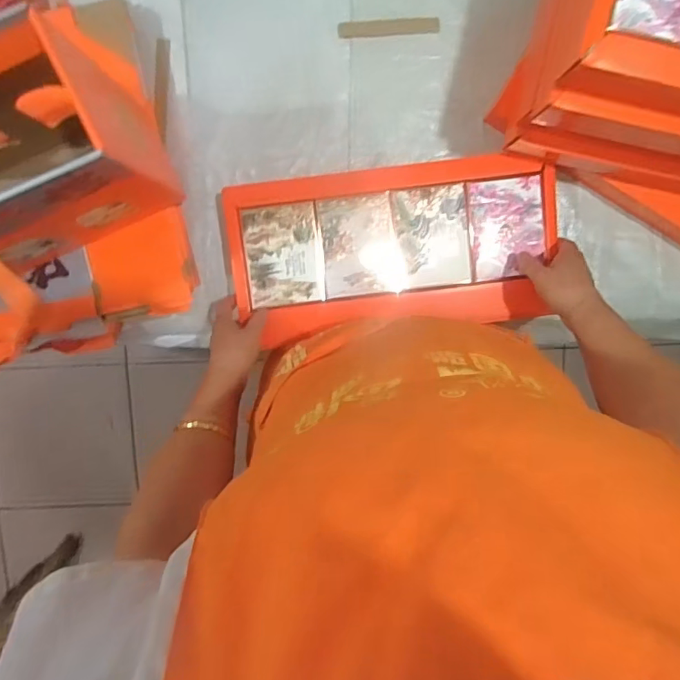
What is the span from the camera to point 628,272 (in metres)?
0.717

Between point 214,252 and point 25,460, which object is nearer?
point 214,252

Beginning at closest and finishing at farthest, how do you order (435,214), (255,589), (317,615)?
(317,615), (255,589), (435,214)

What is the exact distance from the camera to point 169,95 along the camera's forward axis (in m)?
0.661

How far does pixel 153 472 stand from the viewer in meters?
0.446

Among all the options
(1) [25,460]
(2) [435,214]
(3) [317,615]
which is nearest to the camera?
(3) [317,615]

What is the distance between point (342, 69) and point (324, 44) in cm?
3.9

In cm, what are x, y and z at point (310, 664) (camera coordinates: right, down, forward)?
(-1.0, 10.7, 16.6)

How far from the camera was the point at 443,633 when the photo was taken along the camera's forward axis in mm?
159

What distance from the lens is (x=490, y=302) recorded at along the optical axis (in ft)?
2.166

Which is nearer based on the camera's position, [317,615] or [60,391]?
[317,615]

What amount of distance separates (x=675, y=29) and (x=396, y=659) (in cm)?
51.9

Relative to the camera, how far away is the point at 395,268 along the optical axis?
65.7 cm

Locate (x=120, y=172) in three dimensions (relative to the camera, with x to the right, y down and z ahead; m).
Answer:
(-0.200, -0.152, 0.457)

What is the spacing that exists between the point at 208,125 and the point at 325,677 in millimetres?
672

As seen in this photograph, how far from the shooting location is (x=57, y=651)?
10.80 inches

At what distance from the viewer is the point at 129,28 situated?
24.46 inches

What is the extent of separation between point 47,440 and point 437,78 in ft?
4.929

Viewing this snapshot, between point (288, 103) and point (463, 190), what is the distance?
10.40 inches

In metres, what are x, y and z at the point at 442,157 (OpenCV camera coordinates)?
(0.137, -0.245, 0.675)

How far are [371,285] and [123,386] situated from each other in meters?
0.984

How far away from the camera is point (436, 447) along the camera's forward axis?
23.4cm
